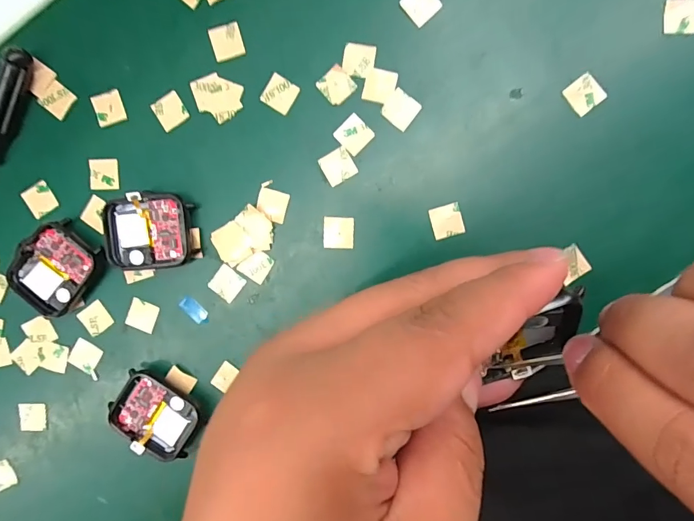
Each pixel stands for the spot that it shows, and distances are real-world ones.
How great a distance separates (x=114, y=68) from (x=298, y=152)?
0.344 feet

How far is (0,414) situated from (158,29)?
0.740 feet

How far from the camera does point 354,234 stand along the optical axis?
218 mm

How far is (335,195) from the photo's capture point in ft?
0.713

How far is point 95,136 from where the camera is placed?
0.225 meters

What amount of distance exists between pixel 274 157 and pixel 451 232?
98 mm

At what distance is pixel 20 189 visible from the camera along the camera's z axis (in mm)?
230

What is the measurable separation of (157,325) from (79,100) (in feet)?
0.410

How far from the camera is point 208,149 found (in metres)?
0.220

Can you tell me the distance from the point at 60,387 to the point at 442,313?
0.233m

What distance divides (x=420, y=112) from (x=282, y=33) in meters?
0.080

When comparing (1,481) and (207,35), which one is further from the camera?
(1,481)

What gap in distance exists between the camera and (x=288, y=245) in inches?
8.69

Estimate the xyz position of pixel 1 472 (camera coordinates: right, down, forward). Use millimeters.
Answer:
(-195, 119, 240)

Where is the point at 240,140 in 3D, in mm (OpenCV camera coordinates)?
(-55, -62, 219)

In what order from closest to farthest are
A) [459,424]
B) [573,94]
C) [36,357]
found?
[459,424], [573,94], [36,357]

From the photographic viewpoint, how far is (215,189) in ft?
0.728

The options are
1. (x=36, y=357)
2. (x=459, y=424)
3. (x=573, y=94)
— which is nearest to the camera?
(x=459, y=424)

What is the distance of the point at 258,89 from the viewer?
216mm

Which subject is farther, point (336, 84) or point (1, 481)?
point (1, 481)

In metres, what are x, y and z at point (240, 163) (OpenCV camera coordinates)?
(-0.055, -0.050, 0.220)

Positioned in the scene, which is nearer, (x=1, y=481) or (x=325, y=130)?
(x=325, y=130)

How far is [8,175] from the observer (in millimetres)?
229
